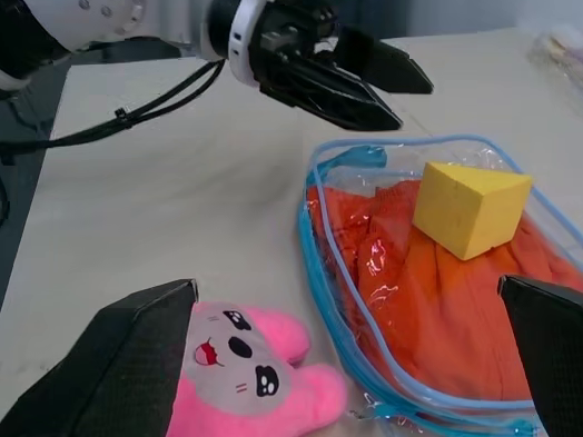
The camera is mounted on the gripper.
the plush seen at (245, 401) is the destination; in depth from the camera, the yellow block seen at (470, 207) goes closer
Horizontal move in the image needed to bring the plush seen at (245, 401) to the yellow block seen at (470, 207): right.
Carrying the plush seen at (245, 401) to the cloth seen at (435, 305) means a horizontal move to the right in the frame.
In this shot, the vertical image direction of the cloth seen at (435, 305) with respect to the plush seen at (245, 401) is up.
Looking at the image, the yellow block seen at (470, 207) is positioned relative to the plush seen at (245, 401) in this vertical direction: up.
